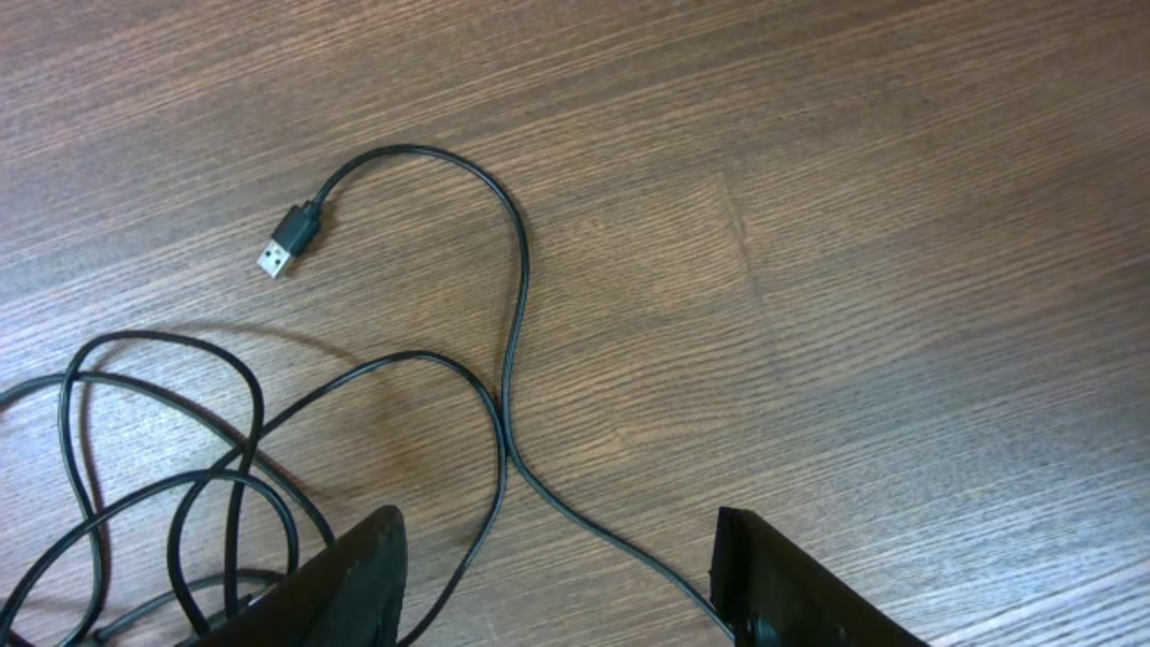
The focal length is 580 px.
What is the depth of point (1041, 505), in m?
0.249
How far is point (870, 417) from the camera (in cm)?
24.8
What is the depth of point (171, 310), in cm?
24.4
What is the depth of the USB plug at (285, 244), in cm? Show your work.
Physical span ≈ 3.4 cm
Edge pixels: (266, 271), (315, 204)
Span in pixels = √((315 − 266)² + (271 − 204)²) = 83 px
Distance from the camera = focal length × physical span ÷ span in pixels = 580 × 3.4 ÷ 83 = 23.8 cm
